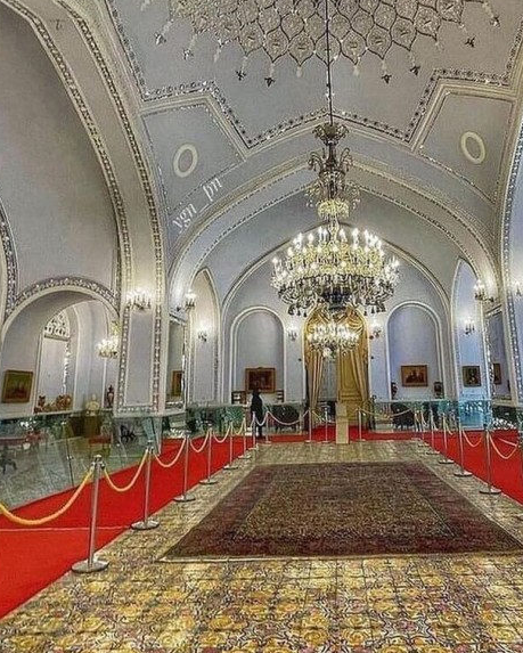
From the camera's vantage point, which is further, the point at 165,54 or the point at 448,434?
the point at 448,434

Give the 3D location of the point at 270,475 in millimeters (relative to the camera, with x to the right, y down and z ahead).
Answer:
(216, 2284, 8733)

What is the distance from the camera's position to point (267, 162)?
37.2 ft

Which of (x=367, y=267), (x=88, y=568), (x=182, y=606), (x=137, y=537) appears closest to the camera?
(x=182, y=606)

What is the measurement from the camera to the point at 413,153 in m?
10.6

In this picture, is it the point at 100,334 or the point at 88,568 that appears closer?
the point at 88,568

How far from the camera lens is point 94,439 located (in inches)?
431

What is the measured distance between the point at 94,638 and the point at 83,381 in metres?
18.7

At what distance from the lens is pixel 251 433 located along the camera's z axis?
15478 mm

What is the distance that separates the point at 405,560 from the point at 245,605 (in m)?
1.41

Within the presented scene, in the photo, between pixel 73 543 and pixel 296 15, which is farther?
pixel 296 15

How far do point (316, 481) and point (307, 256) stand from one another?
328cm

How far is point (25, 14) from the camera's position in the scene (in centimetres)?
720

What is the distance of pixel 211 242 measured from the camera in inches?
495

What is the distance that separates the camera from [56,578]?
170 inches

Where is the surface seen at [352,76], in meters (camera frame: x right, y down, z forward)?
(1.84, -5.06, 9.59)

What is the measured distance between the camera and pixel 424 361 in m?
17.2

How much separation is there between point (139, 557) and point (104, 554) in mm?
322

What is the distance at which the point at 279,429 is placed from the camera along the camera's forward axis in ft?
55.2

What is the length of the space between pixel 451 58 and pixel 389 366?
35.1ft

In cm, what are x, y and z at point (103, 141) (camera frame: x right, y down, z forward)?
(-295, -354, 971)

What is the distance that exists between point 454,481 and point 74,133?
923 cm

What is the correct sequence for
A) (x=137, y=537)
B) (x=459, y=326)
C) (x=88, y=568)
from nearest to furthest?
(x=88, y=568) → (x=137, y=537) → (x=459, y=326)
